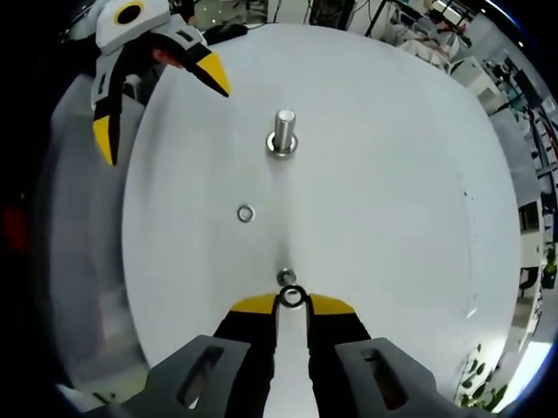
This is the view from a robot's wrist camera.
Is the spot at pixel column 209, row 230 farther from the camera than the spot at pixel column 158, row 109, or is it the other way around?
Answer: The spot at pixel column 158, row 109
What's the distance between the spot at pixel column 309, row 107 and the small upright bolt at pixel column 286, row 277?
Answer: 0.226 m
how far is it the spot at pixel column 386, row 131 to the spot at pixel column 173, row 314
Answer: 0.391 m
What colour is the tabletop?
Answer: The tabletop is white.
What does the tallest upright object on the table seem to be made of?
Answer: It seems to be made of shiny metal.
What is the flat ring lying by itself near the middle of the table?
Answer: It looks like a small washer.
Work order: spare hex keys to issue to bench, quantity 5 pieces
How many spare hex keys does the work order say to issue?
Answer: 5 pieces
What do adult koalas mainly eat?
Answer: Adult koalas mainly eat eucalyptus leaves.
